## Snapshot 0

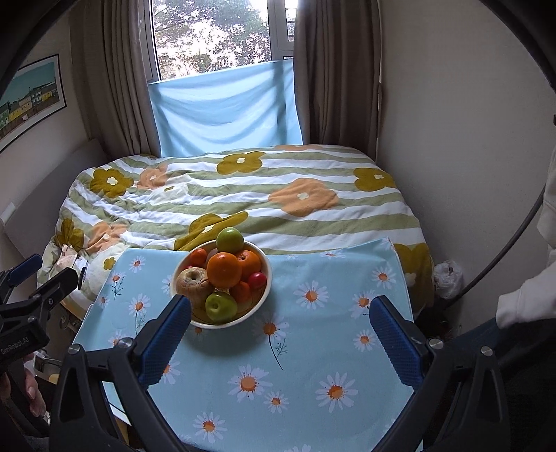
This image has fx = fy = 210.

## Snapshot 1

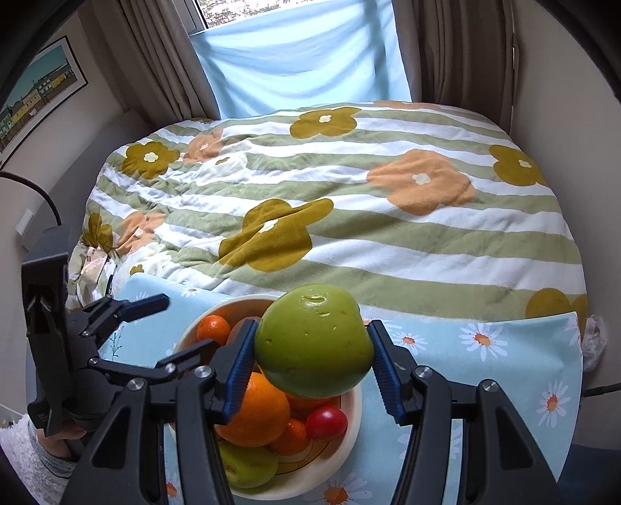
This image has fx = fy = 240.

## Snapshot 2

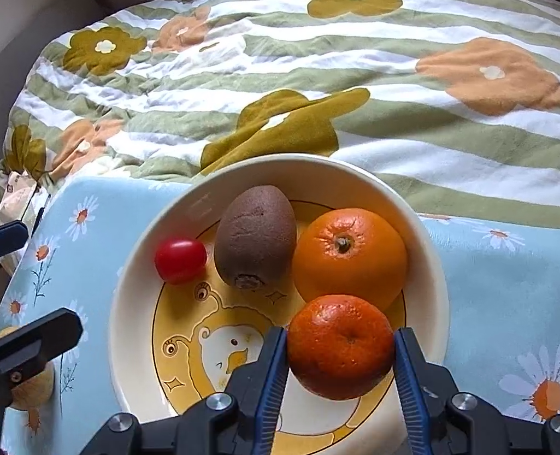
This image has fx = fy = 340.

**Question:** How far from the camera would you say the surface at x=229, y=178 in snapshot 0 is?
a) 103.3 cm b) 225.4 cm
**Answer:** a) 103.3 cm

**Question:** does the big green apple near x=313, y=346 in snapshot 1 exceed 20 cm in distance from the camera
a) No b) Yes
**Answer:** a) No

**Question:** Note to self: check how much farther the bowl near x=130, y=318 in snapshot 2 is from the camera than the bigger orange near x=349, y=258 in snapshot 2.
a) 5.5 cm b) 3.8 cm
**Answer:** a) 5.5 cm

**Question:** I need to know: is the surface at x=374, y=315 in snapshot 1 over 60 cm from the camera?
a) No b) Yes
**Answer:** a) No

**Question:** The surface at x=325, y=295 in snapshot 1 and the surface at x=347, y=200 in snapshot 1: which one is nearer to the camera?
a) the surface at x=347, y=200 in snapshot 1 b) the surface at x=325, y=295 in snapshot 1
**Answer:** b) the surface at x=325, y=295 in snapshot 1

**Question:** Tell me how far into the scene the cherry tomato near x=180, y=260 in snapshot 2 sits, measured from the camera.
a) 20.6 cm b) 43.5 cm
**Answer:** a) 20.6 cm

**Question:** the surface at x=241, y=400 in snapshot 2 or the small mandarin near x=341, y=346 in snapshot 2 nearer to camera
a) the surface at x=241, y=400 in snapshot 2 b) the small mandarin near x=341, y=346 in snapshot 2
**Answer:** a) the surface at x=241, y=400 in snapshot 2

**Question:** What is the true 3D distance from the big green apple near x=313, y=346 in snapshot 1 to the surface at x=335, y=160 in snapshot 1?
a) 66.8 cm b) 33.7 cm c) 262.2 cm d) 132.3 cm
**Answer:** a) 66.8 cm

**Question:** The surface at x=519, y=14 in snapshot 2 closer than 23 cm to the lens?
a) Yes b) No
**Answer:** b) No

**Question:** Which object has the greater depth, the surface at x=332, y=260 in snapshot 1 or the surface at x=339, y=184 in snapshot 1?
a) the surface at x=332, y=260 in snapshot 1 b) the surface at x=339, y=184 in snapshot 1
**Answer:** b) the surface at x=339, y=184 in snapshot 1

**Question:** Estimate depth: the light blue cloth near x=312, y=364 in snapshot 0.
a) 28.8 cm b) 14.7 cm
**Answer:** a) 28.8 cm

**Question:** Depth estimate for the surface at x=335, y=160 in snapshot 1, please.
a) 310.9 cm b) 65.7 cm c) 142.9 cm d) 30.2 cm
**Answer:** b) 65.7 cm

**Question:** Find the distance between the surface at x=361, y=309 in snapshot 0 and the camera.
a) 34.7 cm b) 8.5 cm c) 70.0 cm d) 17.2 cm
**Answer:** a) 34.7 cm

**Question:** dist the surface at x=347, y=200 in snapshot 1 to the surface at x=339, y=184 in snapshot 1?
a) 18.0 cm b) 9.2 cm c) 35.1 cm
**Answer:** b) 9.2 cm

